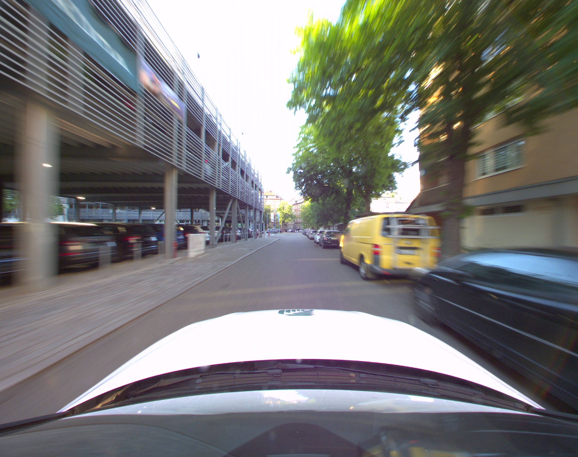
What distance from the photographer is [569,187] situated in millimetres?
6882

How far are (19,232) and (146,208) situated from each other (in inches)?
1423

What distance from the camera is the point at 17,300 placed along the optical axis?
4.31 m

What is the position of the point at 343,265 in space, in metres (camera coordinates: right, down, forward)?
(2.06, 1.55, 8.81)

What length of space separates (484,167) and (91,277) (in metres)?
17.4

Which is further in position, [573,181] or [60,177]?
[60,177]

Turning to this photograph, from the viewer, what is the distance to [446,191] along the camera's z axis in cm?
801

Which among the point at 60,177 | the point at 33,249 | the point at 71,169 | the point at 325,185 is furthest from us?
the point at 325,185

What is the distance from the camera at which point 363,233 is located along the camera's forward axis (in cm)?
678

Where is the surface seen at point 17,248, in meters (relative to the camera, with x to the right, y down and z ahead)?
(-6.71, 0.52, 5.26)

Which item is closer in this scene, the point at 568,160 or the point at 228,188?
the point at 568,160

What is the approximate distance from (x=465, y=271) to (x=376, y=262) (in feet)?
9.71

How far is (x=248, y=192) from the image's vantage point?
25422 mm

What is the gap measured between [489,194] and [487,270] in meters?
9.41

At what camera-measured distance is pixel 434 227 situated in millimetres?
5623

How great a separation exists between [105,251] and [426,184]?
18824 mm

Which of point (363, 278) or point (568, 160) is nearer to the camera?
point (363, 278)

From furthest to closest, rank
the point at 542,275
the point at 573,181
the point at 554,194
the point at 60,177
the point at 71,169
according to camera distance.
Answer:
1. the point at 60,177
2. the point at 71,169
3. the point at 554,194
4. the point at 573,181
5. the point at 542,275

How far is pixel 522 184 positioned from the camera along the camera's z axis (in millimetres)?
8968

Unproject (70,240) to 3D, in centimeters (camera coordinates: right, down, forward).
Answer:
(-694, 40, 675)

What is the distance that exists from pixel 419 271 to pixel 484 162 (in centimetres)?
1173

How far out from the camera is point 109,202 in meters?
30.8

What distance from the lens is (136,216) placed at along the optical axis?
4547 cm
